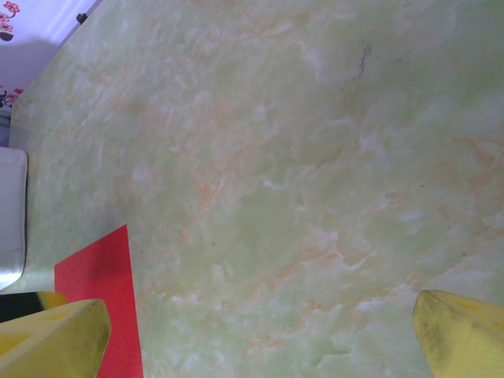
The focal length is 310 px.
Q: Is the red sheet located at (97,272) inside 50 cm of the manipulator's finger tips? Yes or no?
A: Yes
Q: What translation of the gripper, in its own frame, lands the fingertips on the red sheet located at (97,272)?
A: 19.6 cm left; 17.9 cm down; 23.0 cm forward
